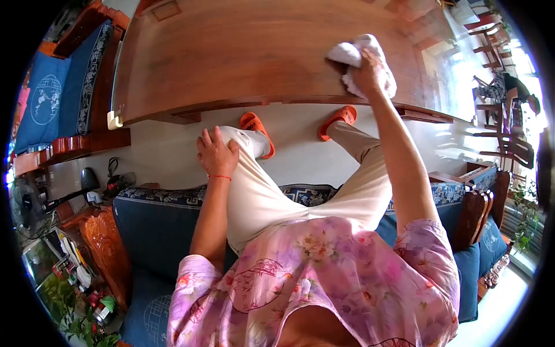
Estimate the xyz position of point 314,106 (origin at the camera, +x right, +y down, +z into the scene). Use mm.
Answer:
(177, -342, 882)

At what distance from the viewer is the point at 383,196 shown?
1.532 ft

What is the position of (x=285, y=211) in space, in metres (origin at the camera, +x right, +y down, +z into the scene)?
(0.014, 0.105, 0.459)

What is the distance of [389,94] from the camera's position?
0.362 m

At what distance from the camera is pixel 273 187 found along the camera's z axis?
19.04 inches

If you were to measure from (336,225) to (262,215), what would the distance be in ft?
0.654

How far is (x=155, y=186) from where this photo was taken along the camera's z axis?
0.913 metres

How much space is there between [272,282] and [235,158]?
296 mm

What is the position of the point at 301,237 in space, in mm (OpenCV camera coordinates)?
(39, 118, 305)

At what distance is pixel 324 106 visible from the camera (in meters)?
0.878

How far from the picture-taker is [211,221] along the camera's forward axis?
1.167ft

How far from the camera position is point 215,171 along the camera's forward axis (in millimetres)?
397

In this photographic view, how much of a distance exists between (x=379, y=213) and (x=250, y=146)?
1.480 ft

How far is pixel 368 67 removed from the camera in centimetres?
31.7

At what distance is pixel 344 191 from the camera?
501 millimetres
